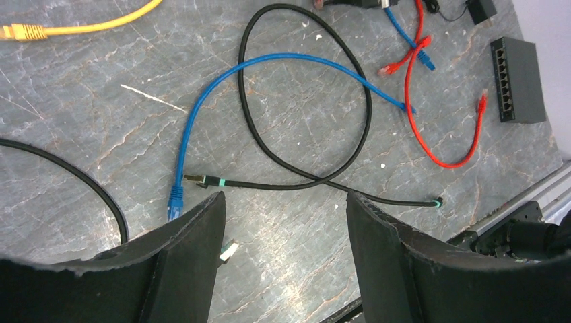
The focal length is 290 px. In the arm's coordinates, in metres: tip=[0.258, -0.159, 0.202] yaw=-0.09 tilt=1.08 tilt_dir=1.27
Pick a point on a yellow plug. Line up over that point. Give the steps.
Yellow plug: pixel (22, 33)
Going straight down, the gripper lands at: (223, 203)
Error right in the image ≈ -0.189 m
Error up in the image ≈ 0.152 m
Image right, in the arm's axes = (cos(yaw), sin(yaw)) = (cos(-0.09), sin(-0.09)) = (0.996, -0.090)
Image up, in the arm's axes = (-sin(yaw), cos(yaw)) = (0.090, 0.996)
Move = error right * image right + error up * image up = -0.189 * (0.996, -0.090) + 0.152 * (0.090, 0.996) = (-0.175, 0.168) m
Target = tip + move = (0.258, -0.159) + (-0.175, 0.168) = (0.083, 0.009) m
Distance to move = sqrt((-0.175)^2 + 0.168^2) = 0.243 m
Lined up to begin with (within 0.02 m)? 0.243 >= 0.02, so no
